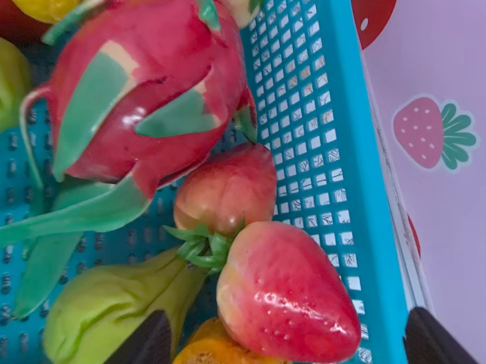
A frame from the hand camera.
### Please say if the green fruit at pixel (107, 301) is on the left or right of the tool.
Left

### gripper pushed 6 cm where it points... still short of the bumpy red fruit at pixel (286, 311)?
No

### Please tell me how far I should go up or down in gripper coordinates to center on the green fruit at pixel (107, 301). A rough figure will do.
4 cm down

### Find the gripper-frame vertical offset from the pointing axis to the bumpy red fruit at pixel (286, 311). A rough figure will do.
5 cm down

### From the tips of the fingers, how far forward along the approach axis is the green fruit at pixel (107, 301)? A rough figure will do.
Around 4 cm

